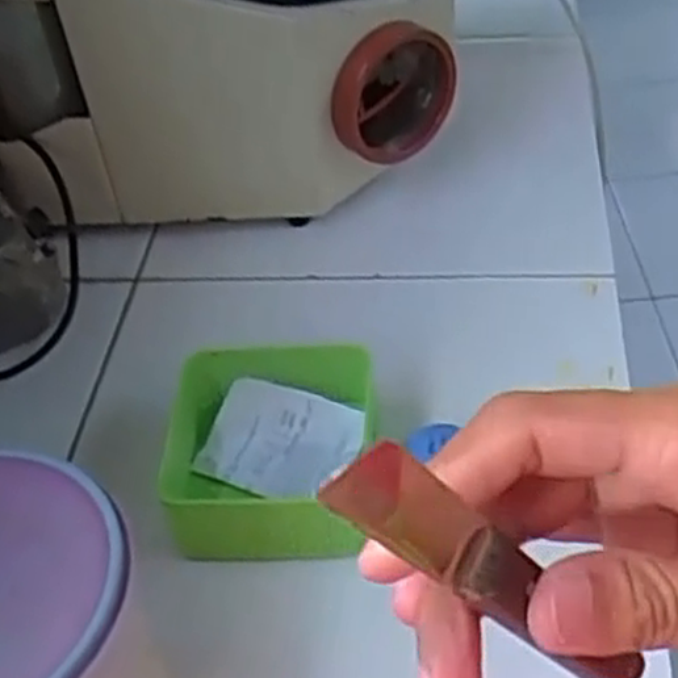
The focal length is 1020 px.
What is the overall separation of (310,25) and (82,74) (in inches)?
7.65

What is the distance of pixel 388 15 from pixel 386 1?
10 millimetres

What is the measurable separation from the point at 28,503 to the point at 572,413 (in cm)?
37.1

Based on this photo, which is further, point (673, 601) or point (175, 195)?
point (175, 195)

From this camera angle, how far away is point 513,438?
8.41 inches

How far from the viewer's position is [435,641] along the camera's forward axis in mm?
217

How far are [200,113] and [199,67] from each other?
44 millimetres

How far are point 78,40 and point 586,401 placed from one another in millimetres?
686

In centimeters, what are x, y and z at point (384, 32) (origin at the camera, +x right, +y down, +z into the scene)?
(3.6, -24.1, 79.7)

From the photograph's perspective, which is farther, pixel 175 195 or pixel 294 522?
pixel 175 195

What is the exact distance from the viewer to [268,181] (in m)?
0.876

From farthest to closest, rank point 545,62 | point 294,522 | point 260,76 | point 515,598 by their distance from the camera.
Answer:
point 545,62, point 260,76, point 294,522, point 515,598

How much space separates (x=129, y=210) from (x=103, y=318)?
0.357 ft

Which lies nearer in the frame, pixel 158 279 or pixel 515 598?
pixel 515 598

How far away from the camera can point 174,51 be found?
2.605 feet

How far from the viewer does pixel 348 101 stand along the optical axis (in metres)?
0.840

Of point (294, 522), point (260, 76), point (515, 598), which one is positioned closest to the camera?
point (515, 598)

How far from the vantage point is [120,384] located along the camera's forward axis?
772 millimetres

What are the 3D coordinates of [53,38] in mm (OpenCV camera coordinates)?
(-227, -239, 810)

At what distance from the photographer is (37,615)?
0.474 metres

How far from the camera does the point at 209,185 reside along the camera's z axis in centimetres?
88.4

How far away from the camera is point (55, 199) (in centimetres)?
88.0

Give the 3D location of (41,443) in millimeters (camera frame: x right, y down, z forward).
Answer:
(-213, 74, 739)
